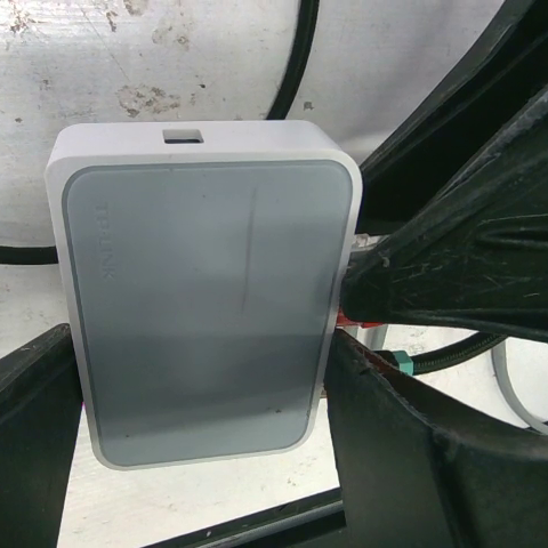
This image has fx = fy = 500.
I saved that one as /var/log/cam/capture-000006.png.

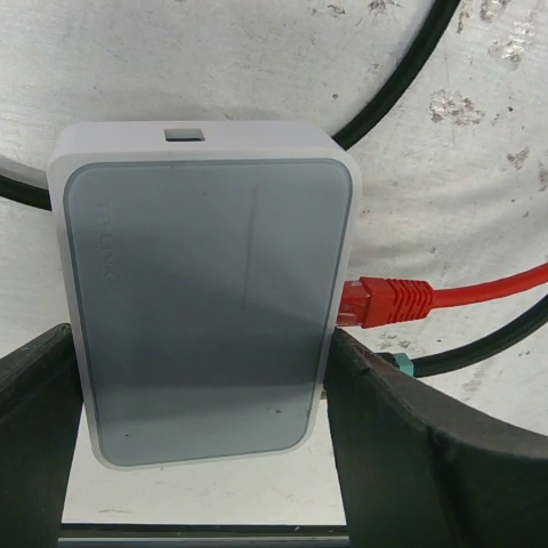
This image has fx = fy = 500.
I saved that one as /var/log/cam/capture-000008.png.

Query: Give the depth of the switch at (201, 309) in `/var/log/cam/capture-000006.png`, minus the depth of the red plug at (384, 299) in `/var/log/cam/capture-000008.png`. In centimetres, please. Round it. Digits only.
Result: -2
